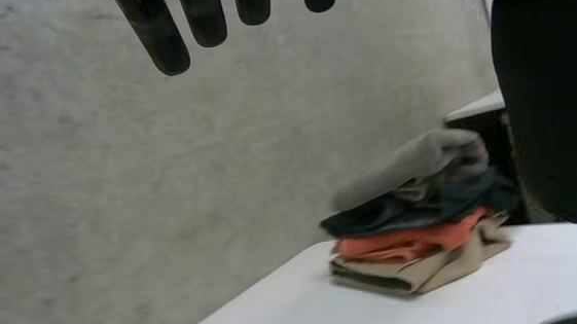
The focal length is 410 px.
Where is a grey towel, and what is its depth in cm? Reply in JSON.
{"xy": [454, 153], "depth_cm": 58.6}
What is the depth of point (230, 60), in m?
0.887
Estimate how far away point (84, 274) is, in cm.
60.3
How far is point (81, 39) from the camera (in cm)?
65.3
